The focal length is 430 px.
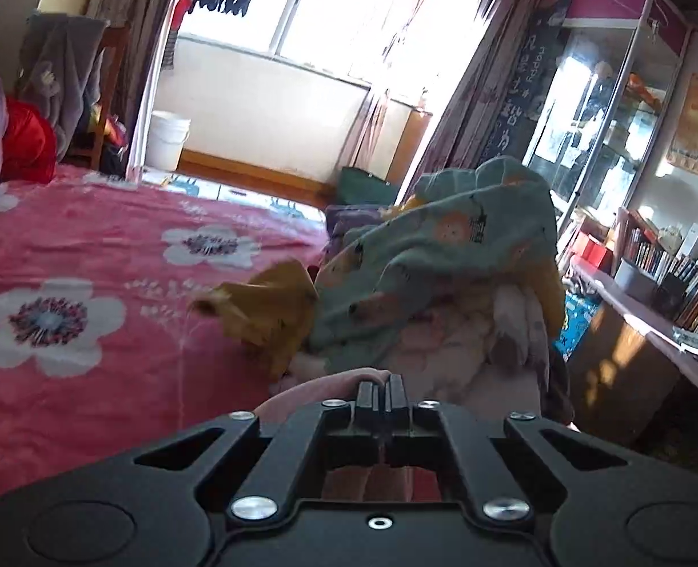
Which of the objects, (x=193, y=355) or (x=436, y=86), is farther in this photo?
(x=436, y=86)

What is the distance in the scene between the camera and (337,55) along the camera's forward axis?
122.10 inches

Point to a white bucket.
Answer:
[168, 139]

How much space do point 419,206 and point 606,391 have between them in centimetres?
87.3

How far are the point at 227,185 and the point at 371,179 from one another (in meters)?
1.123

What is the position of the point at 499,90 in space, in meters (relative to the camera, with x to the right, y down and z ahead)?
(0.792, -1.042, 2.015)

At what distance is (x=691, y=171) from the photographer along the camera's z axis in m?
1.302

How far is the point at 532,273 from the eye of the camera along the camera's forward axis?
0.574 metres

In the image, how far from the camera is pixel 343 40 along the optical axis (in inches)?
120.10

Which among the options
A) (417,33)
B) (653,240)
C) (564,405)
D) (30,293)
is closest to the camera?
(30,293)

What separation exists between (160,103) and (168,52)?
0.463 metres

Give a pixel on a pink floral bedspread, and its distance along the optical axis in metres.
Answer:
(92,271), 0.620 metres

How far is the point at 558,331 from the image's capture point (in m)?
0.655

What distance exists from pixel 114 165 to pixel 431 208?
1295 millimetres

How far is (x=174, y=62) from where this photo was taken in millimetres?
2820

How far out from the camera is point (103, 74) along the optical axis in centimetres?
119.6

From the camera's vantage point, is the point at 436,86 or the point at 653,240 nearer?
the point at 653,240

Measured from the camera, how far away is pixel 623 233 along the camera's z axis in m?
1.467

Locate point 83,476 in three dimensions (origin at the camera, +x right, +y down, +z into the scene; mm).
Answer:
(-50, 35, 62)

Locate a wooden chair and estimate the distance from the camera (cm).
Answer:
[104,88], 122.7 cm

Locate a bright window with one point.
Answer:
[344, 2]
